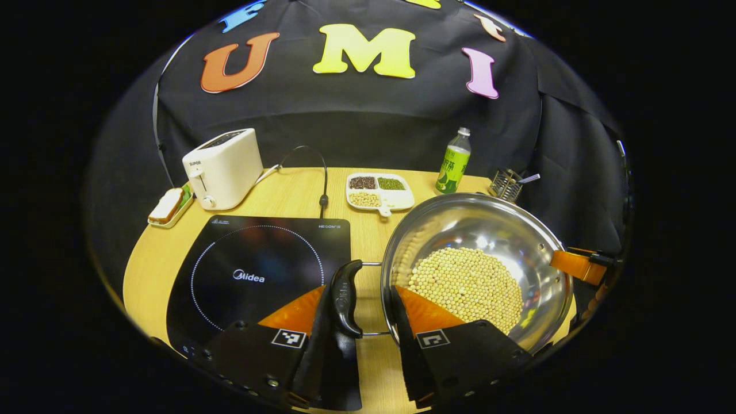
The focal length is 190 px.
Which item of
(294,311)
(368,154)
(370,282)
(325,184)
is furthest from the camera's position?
(368,154)

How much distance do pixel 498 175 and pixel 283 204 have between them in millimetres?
598

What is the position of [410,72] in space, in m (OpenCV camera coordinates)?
(0.141, -0.498, 0.419)

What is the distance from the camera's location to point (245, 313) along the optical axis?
139 mm

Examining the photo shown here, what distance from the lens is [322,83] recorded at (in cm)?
43.9

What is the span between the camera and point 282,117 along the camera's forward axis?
48.9 cm

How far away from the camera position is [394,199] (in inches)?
15.79

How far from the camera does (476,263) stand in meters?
0.201

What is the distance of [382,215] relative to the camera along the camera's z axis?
0.353 m

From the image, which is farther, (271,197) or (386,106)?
(386,106)

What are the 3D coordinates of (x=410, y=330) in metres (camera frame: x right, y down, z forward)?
(0.022, 0.069, 0.071)

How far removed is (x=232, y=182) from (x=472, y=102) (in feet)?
2.559

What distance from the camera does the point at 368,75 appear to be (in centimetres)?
43.0

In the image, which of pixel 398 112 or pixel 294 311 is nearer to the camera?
pixel 294 311

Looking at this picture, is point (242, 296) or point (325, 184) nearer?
point (242, 296)

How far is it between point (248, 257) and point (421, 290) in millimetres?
224

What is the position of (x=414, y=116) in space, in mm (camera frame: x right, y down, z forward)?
(159, -348, 523)

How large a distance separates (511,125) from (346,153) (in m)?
0.679

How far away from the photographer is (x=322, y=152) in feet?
1.916

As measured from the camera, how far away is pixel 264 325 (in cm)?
6.3

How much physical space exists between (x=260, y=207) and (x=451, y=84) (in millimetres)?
712

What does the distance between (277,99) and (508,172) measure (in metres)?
0.776

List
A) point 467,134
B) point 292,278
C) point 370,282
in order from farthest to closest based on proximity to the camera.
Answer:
point 467,134 > point 370,282 > point 292,278
